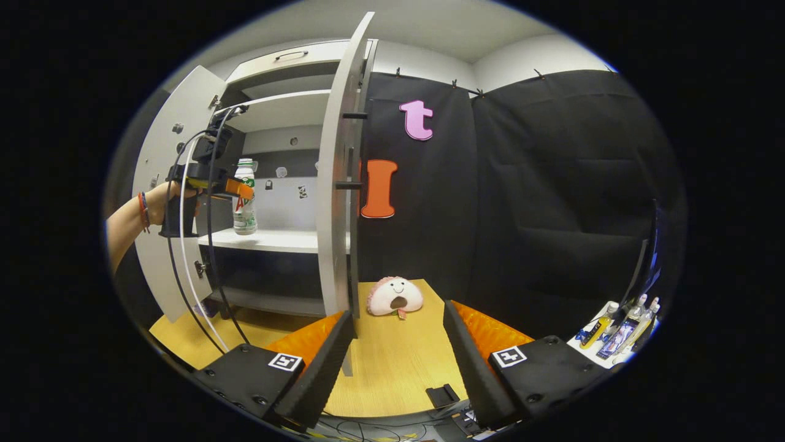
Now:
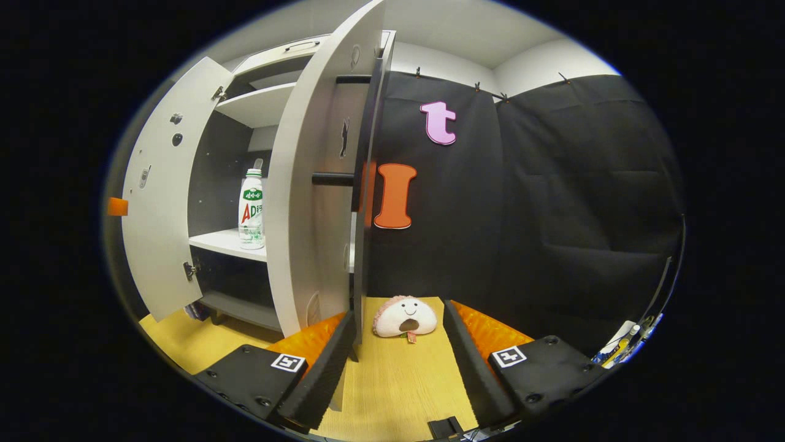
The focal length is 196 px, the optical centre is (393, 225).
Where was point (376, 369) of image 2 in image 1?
[374, 344]
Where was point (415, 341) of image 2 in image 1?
[405, 318]
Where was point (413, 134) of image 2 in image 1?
[393, 132]
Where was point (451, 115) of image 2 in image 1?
[428, 113]
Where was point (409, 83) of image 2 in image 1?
[389, 83]
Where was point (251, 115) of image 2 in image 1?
[245, 121]
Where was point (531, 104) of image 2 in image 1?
[505, 99]
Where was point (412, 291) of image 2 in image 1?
[399, 272]
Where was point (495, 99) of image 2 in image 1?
[471, 95]
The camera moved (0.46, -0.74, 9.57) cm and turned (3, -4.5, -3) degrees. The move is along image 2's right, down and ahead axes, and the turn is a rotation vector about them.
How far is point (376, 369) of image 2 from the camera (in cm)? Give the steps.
Same point in image 1: (374, 344)
Lens distortion: too large to triangulate
Depth by eye: about 39.9 cm
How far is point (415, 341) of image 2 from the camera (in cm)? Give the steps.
Same point in image 1: (405, 318)
Lens distortion: too large to triangulate
Depth by eye: about 54.4 cm
